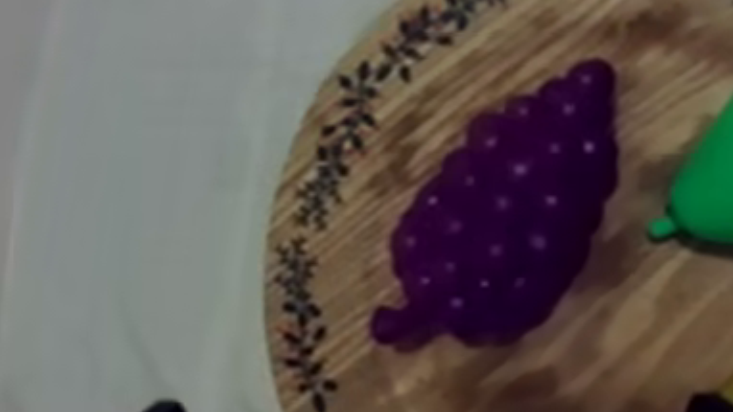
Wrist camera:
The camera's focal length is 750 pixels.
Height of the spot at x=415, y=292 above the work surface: 48 millimeters
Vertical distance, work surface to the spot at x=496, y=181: 51 millimeters
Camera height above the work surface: 306 millimeters
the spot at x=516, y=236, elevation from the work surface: 47 millimeters
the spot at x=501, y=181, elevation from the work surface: 50 millimeters
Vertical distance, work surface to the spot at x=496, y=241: 50 millimeters
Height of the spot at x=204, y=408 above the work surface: 0 millimeters
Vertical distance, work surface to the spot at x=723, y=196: 44 millimeters
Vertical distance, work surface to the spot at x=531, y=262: 40 millimeters
